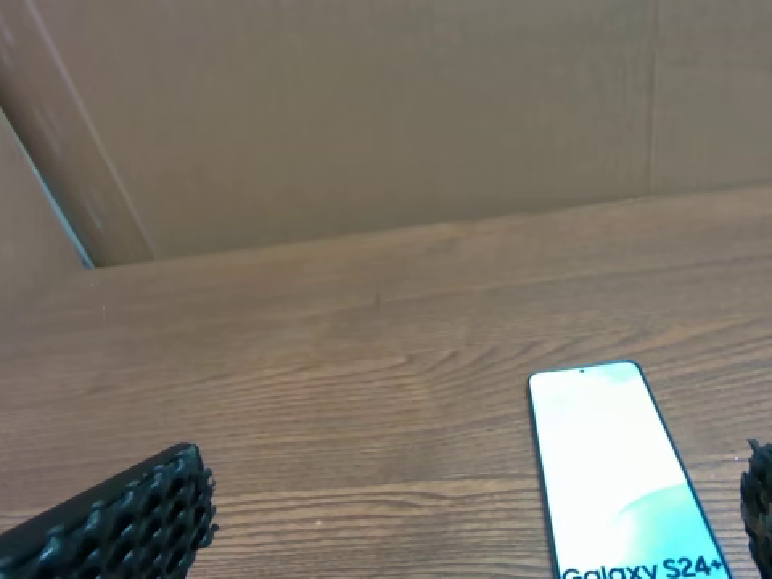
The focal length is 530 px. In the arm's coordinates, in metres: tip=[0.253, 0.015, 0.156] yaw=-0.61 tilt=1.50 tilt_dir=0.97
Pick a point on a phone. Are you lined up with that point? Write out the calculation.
Phone: at (629, 528)
Where the gripper would land if it went straight down: below the image
Error right in the image ≈ 0.060 m
Error up in the image ≈ 0.093 m
Image right, in the arm's axes = (cos(yaw), sin(yaw)) = (cos(-0.61), sin(-0.61)) = (0.820, -0.573)
Image up, in the arm's axes = (-sin(yaw), cos(yaw)) = (0.573, 0.820)
Move = error right · image right + error up · image up = 0.060 · (0.820, -0.573) + 0.093 · (0.573, 0.820) = (0.102, 0.042) m
Goal = tip + move = (0.253, 0.015) + (0.102, 0.042) = (0.355, 0.057) m
Distance to move = √(0.102² + 0.042²) = 0.110 m
Lined up (within 0.02 m)? 0.110 ≥ 0.02, so no
